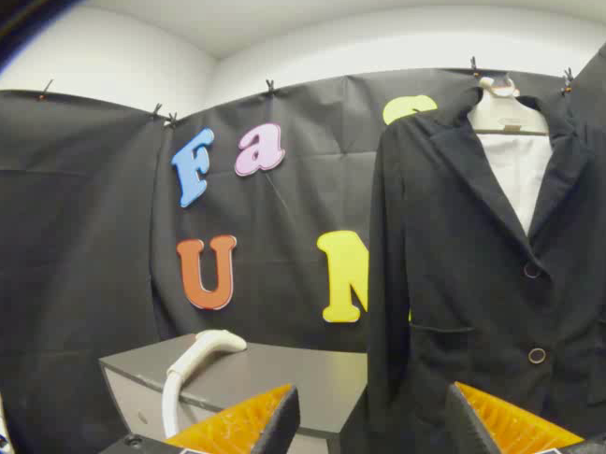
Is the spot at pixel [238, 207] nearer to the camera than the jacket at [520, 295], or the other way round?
The jacket at [520, 295] sits closer.
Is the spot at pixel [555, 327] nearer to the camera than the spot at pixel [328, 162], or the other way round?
The spot at pixel [555, 327] sits closer.
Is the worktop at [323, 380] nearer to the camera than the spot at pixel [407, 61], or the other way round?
The worktop at [323, 380] sits closer.
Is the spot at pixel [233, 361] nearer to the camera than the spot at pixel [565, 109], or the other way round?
The spot at pixel [233, 361] sits closer.
